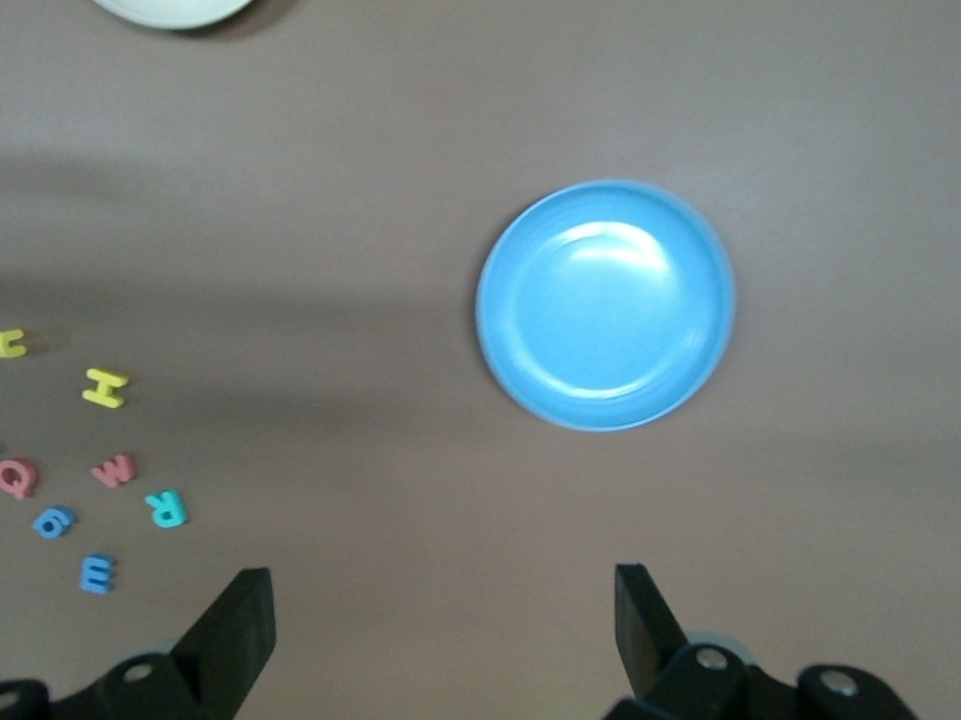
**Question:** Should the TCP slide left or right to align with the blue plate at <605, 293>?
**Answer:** Right, judging by the image.

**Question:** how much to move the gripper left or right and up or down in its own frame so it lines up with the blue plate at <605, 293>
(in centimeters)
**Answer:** It's 11.4 cm to the right and 8.0 cm up in the gripper's frame.

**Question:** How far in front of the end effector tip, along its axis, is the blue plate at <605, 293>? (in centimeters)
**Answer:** The blue plate at <605, 293>: 32.3 cm.

